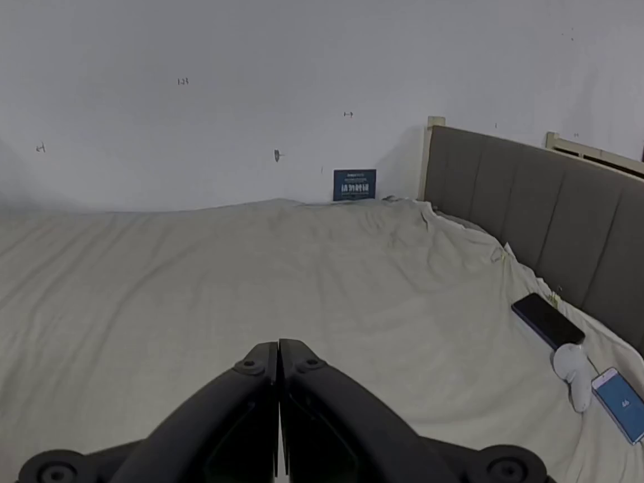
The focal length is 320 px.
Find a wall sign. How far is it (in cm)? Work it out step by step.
Pixel: (349, 183)
Endpoints: (333, 185), (375, 185)
Size in the image = 375 − 333 = 42 px
True size ≈ 17.3 cm
Distance = focal length × true size ÷ size in the image = 320 × 17.3 ÷ 42 = 131.8 cm
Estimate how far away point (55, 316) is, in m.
0.498
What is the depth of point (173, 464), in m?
0.045
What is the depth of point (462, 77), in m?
1.141
